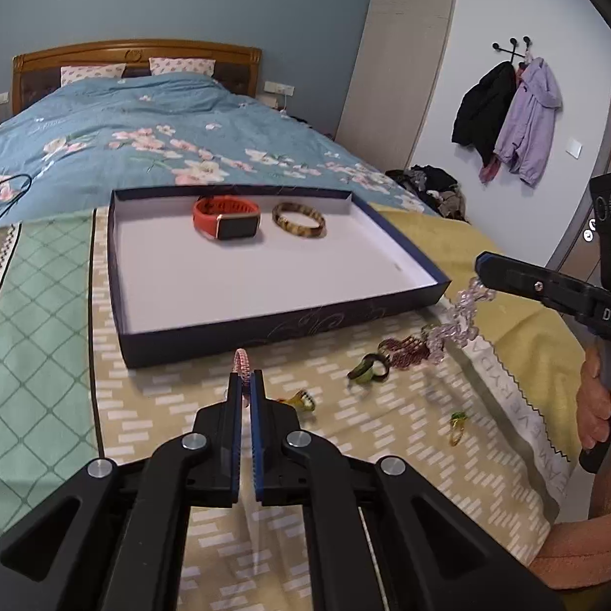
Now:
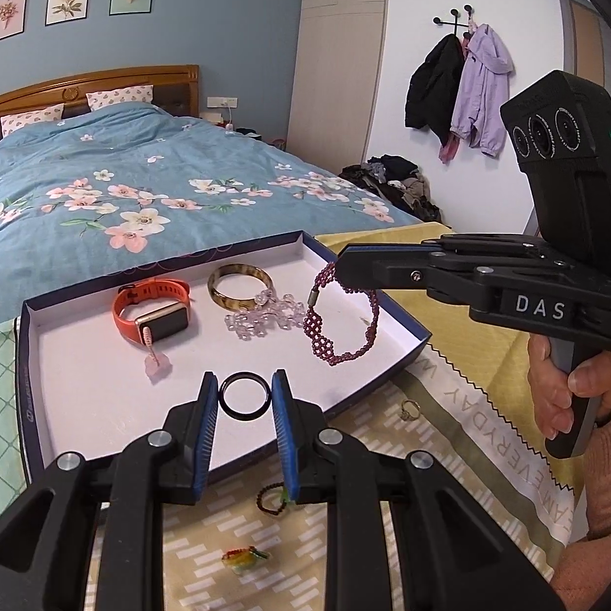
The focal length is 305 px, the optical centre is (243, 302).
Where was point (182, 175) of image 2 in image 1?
[239, 144]
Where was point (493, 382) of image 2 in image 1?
[500, 341]
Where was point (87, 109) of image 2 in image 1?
[148, 73]
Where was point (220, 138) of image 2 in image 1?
[275, 119]
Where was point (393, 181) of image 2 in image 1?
[431, 190]
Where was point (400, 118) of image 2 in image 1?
[448, 132]
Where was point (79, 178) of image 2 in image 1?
[144, 128]
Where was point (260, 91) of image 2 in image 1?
[317, 84]
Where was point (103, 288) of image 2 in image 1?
[184, 195]
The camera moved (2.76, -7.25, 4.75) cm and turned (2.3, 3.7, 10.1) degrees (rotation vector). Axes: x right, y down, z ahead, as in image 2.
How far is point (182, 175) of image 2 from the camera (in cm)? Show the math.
Match in image 1: (239, 144)
Lens distortion: too large to triangulate
Estimated depth ≈ 86.3 cm
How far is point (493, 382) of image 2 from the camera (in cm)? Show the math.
Match in image 1: (500, 341)
Lens distortion: too large to triangulate
Estimated depth ≈ 21.3 cm
